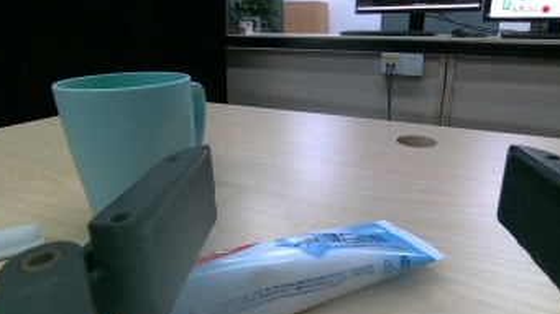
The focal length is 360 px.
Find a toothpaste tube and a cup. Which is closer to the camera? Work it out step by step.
Toothpaste tube: pixel (255, 283), depth ≈ 16.1 cm
Cup: pixel (132, 114), depth ≈ 22.1 cm
Compare the depths: 16.1 < 22.1
Answer: toothpaste tube
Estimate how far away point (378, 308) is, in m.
0.180
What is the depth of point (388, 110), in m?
1.511
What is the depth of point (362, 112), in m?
1.556
